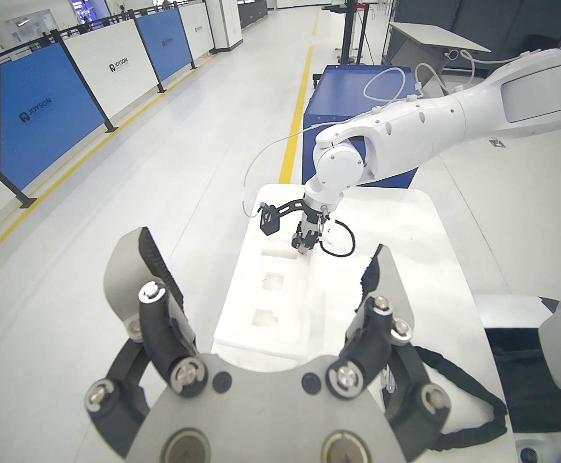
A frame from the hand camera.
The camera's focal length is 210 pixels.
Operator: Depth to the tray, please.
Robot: 0.5 meters
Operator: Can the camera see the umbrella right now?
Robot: nope
